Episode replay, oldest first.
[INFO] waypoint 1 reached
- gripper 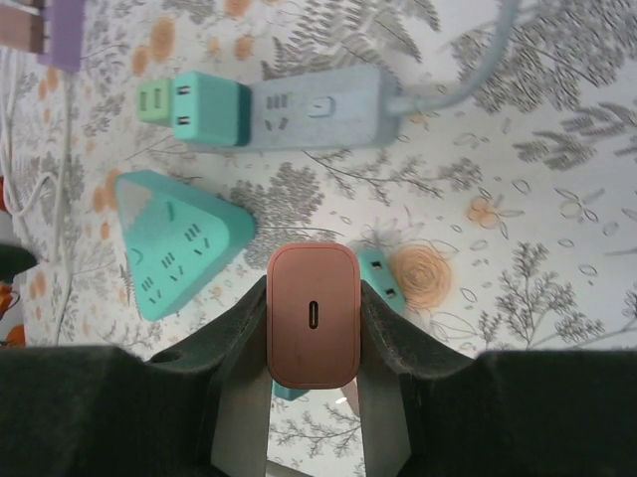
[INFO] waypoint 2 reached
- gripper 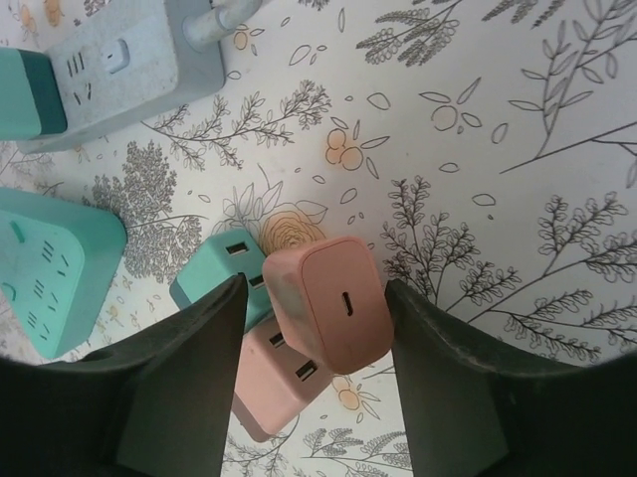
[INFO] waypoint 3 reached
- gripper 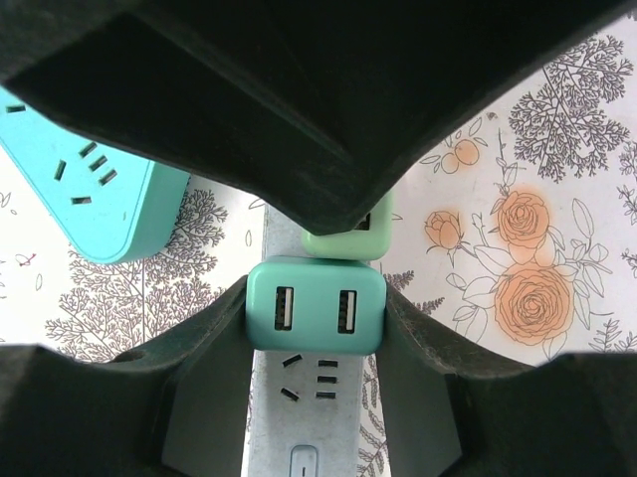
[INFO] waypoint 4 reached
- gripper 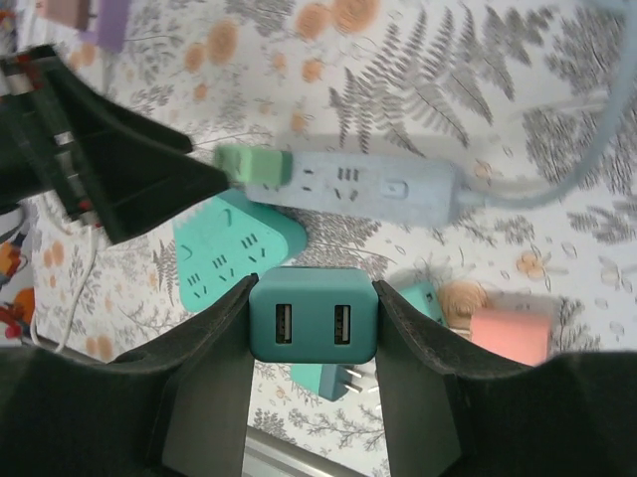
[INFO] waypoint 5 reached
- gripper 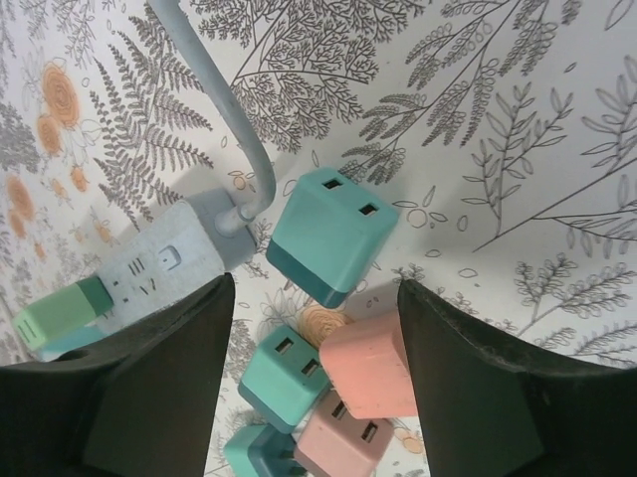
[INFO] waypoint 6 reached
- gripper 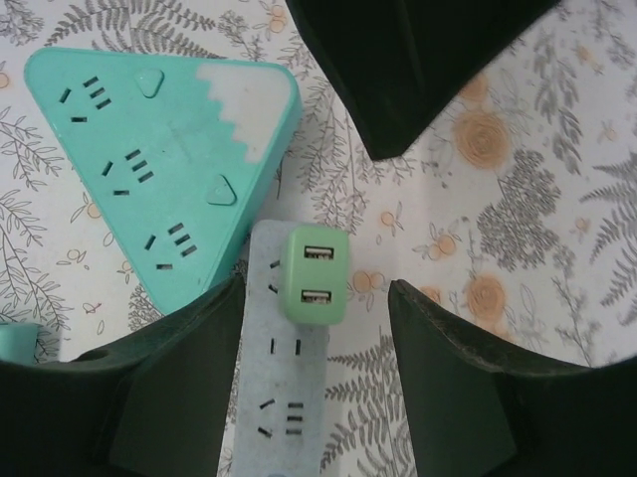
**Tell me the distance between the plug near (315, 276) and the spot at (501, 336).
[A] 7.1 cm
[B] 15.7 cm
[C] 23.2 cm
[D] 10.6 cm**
B

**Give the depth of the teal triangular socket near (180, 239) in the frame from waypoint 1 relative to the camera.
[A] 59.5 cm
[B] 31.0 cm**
B

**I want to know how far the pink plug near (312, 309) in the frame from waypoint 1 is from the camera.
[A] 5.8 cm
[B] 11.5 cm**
B

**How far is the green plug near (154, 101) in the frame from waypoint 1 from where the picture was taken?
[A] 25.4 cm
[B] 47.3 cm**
A

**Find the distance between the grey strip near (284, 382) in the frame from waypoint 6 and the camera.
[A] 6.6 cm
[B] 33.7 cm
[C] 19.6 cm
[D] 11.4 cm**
C

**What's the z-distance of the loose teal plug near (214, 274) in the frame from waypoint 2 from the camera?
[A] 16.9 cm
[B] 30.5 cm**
A

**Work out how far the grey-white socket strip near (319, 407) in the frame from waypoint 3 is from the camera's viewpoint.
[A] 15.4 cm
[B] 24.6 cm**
A

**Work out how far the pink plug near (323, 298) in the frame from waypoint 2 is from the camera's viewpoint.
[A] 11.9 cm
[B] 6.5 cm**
A

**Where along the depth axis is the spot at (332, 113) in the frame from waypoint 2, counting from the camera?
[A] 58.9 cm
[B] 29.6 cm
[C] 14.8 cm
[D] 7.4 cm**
C

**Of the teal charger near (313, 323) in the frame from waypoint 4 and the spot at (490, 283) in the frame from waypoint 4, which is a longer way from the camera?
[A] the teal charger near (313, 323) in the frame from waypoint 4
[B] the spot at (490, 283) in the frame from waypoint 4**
B

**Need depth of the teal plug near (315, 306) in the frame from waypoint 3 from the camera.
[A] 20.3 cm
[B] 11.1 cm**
B

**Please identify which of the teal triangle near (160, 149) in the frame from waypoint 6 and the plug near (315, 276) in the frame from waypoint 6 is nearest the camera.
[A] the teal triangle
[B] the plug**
B

